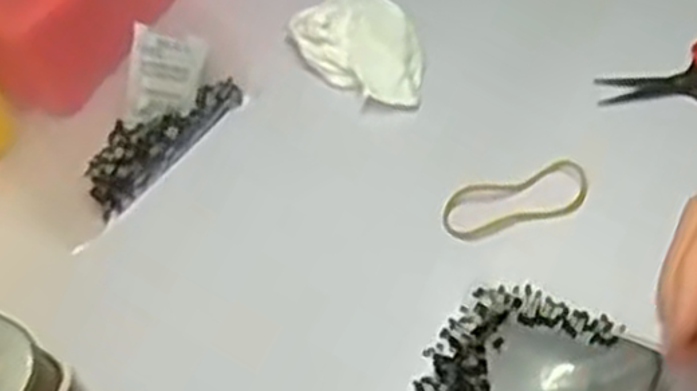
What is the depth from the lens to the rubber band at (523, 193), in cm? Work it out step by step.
Edges: (441, 221), (588, 180)
Real size parallel to the image plane ≈ 5.6 cm
Apparent size = sqrt((588 - 441)^2 + (221 - 180)^2) = 153 px
Focal length ≈ 1050 px
Distance from the camera = focal length * real size / apparent size = 1050 * 5.6 / 153 = 38.4 cm
